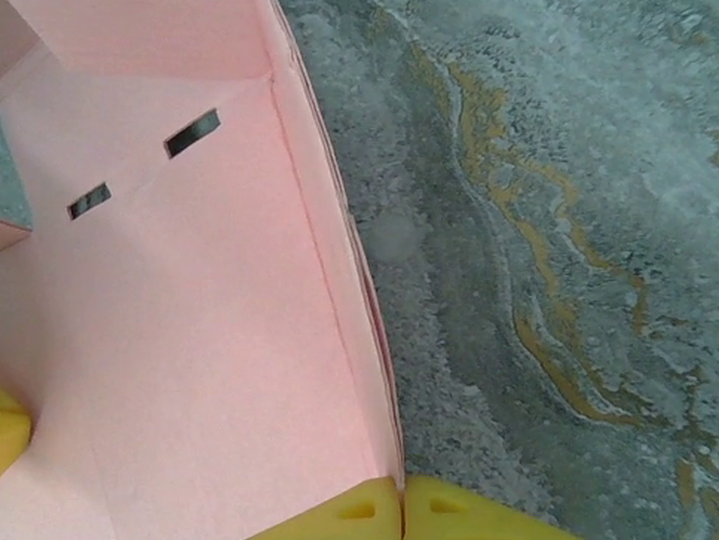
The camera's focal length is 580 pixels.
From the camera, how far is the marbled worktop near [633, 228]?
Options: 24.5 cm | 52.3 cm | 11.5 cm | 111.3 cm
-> 11.5 cm
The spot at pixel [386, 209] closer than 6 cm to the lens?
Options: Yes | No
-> No
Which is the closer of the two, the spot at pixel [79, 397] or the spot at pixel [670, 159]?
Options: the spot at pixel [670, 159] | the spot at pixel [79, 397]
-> the spot at pixel [670, 159]
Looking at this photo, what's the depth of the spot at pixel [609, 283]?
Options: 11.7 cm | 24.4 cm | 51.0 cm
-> 11.7 cm
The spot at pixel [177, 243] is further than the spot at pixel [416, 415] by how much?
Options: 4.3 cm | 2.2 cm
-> 2.2 cm
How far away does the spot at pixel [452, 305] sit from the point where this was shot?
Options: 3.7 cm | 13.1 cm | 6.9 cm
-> 13.1 cm
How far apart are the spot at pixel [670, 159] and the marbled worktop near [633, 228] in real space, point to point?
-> 1.5 cm
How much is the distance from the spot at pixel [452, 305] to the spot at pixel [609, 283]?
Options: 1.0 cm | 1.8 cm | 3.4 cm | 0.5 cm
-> 3.4 cm
